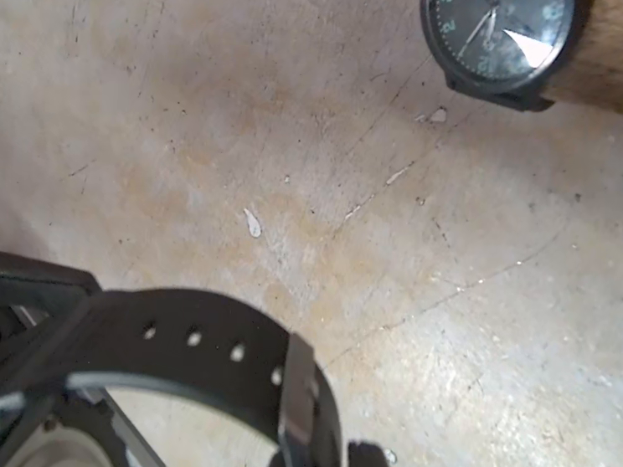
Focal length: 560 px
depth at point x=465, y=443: 24 cm.
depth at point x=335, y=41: 27 cm.
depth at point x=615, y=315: 20 cm.
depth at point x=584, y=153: 20 cm.
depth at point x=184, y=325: 8 cm.
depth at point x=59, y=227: 42 cm.
